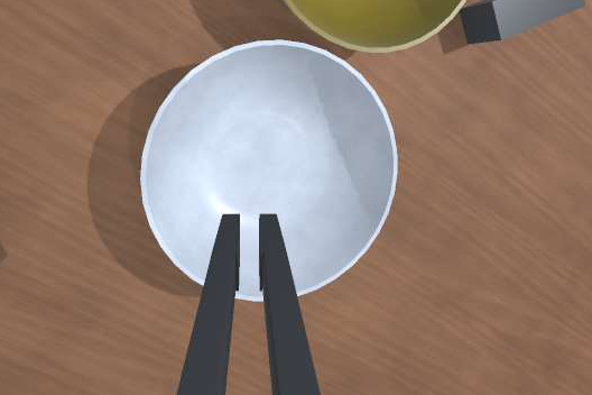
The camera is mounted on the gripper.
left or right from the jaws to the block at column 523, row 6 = right
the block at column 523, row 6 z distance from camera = 13.2 inches
